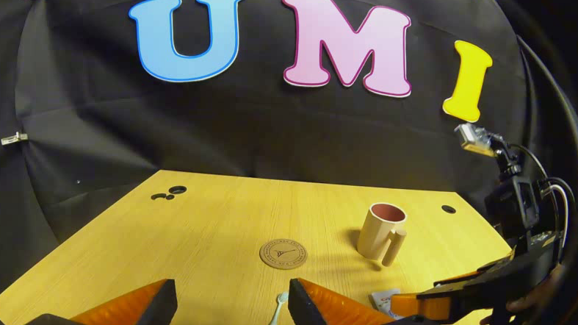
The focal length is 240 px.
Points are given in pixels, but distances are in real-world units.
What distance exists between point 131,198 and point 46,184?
12.80 inches

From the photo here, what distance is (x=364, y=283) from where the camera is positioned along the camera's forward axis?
0.34m

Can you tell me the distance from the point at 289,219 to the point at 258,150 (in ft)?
0.83

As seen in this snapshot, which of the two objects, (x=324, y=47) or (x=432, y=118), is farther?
(x=432, y=118)

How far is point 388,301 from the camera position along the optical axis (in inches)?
11.30

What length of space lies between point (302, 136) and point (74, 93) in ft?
2.34

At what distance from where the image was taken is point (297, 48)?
53.1cm

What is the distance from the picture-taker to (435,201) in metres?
0.66

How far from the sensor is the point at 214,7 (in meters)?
0.46

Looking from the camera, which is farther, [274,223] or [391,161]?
[391,161]

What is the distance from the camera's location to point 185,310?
0.794 ft

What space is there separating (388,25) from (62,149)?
40.38 inches

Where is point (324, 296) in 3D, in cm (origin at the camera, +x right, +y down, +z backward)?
(2.6, 8.9, -12.0)

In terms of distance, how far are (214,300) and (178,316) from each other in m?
0.06

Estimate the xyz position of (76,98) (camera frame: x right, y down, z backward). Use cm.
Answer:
(-62.1, -24.5, -47.3)

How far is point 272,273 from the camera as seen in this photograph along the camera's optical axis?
35.0cm

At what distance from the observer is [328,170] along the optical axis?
2.311 ft

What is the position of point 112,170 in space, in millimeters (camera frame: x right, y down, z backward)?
(-543, 18, -583)

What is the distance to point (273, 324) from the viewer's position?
0.802ft

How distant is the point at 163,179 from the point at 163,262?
0.39 m

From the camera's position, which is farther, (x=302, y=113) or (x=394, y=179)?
(x=394, y=179)
